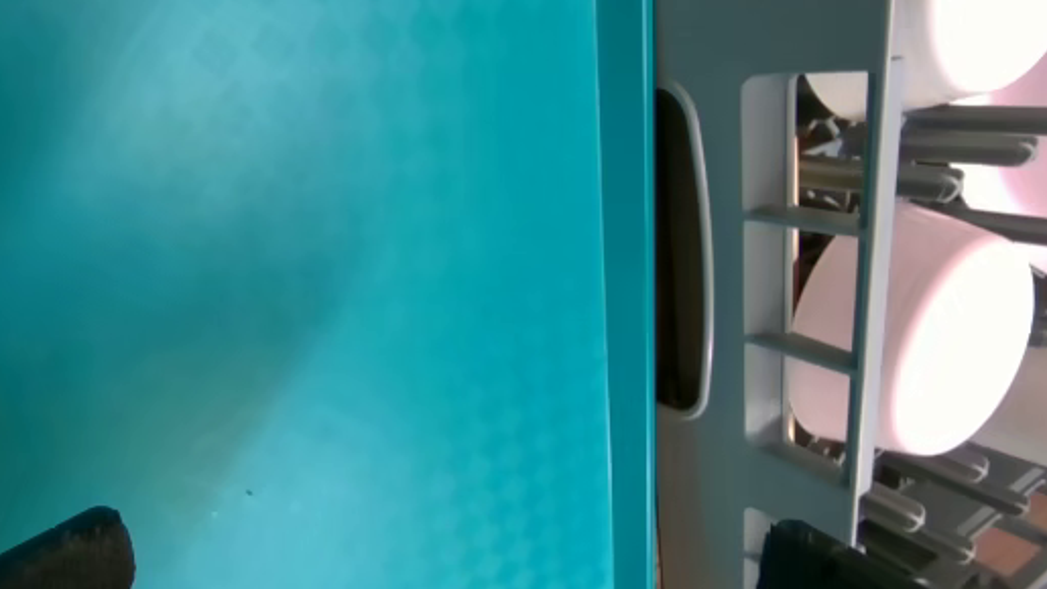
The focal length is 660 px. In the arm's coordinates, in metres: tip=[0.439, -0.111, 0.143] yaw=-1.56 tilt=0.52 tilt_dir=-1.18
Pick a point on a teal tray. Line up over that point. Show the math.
Teal tray: at (226, 200)
Spot straight below the gripper: (240, 306)
Error right in the image ≈ -0.003 m
Error up in the image ≈ 0.035 m
Image right, in the arm's axes = (cos(yaw), sin(yaw)) = (cos(-1.56), sin(-1.56)) = (0.011, -1.000)
Image up, in the arm's axes = (-sin(yaw), cos(yaw)) = (1.000, 0.011)
Move = error right × image right + error up × image up = -0.003 × (0.011, -1.000) + 0.035 × (1.000, 0.011) = (0.035, 0.003) m
Goal = tip + move = (0.439, -0.111) + (0.035, 0.003) = (0.474, -0.108) m
Length of the move = √(0.035² + 0.003²) = 0.035 m
Lined up to begin with (within 0.02 m)? 0.035 ≥ 0.02, so no
